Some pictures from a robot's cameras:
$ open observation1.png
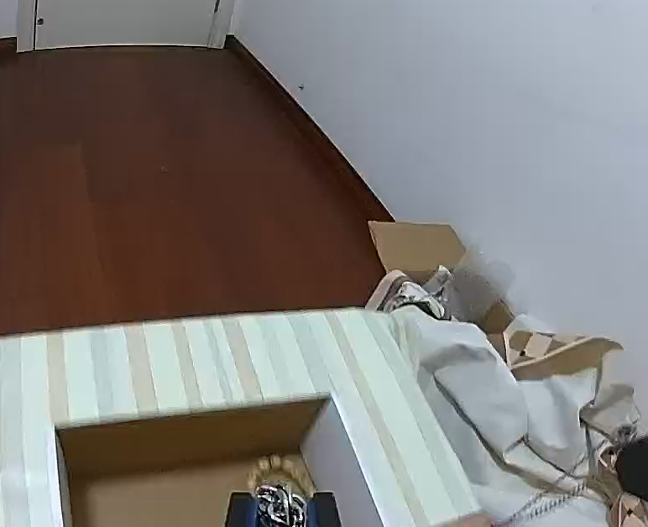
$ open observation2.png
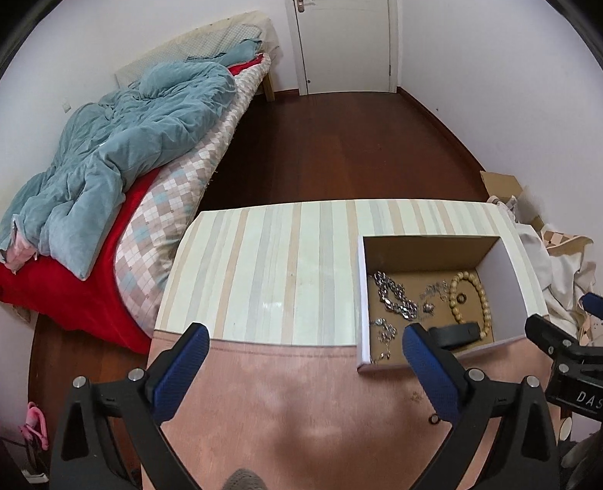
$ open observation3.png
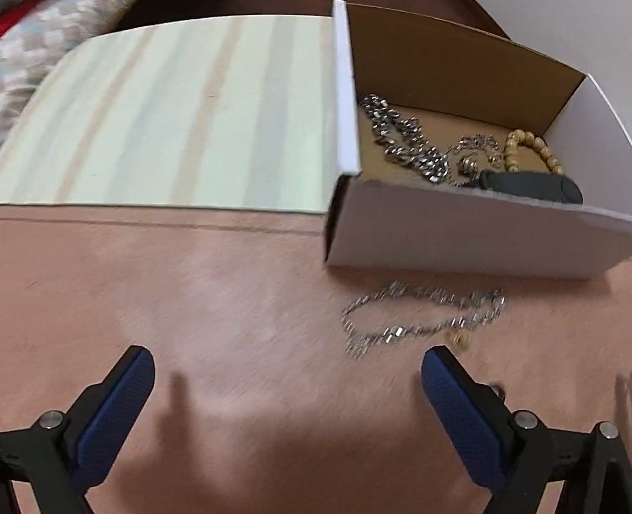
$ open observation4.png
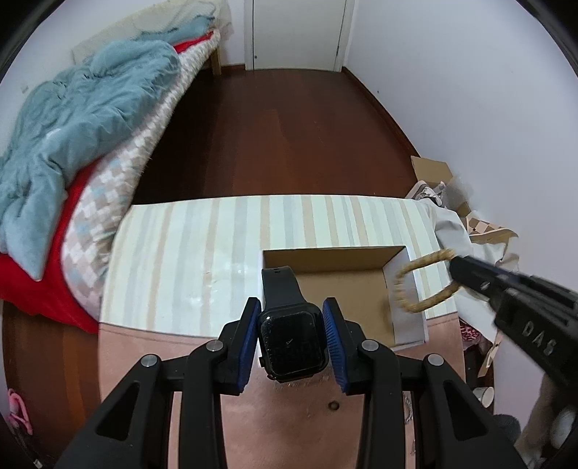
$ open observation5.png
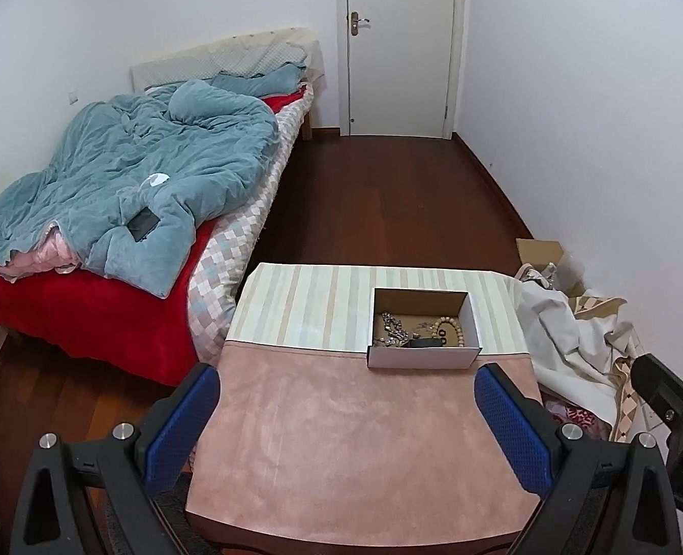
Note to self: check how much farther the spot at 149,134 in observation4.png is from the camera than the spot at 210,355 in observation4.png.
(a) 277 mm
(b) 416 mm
(b) 416 mm
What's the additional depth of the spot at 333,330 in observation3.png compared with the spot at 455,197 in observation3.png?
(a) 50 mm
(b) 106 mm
(a) 50 mm
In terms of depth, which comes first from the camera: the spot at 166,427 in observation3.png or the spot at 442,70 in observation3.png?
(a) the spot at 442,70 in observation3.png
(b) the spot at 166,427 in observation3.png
(b) the spot at 166,427 in observation3.png
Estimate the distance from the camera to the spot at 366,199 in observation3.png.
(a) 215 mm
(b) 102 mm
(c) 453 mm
(b) 102 mm
